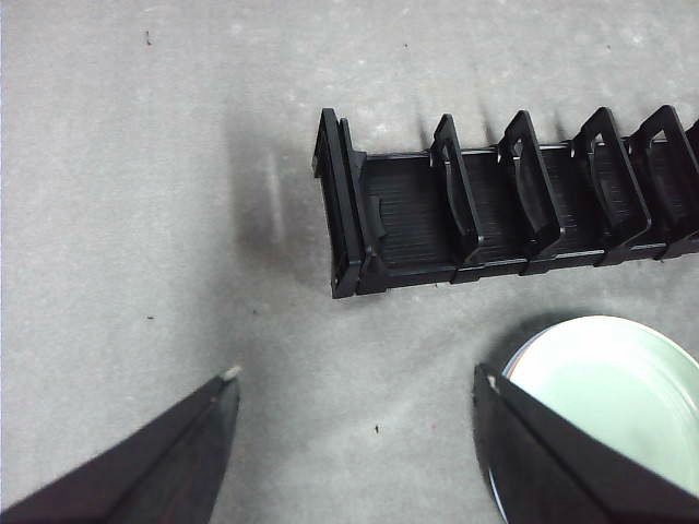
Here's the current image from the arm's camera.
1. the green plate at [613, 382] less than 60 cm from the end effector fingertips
Yes
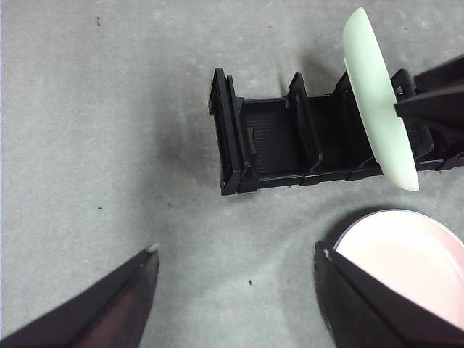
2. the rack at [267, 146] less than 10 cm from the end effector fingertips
No
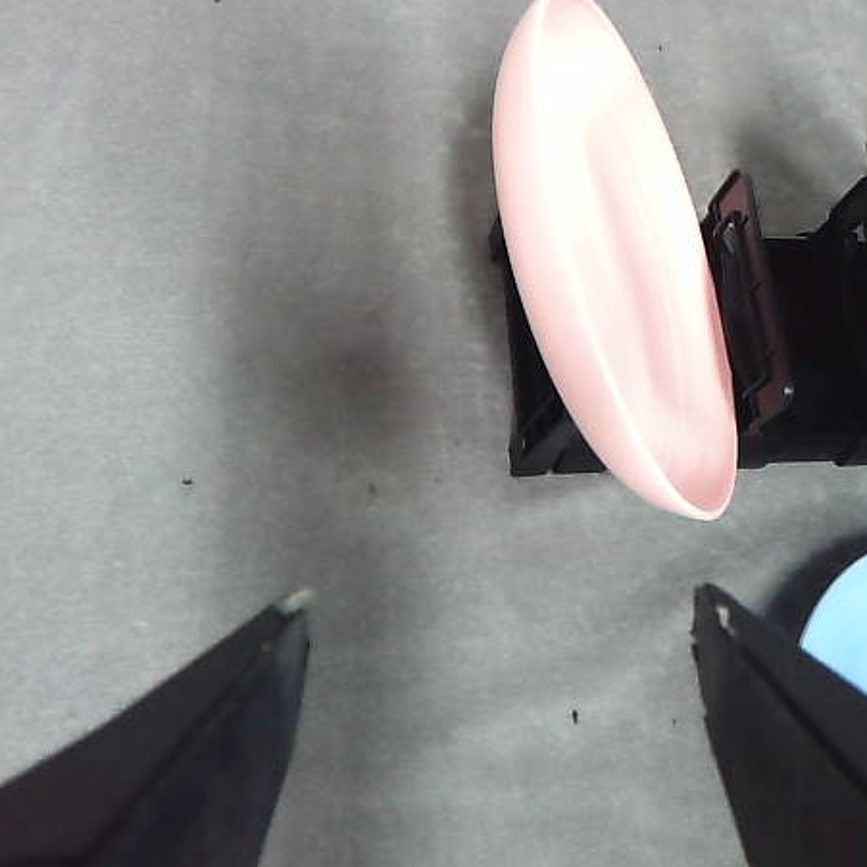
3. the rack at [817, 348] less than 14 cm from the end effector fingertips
No
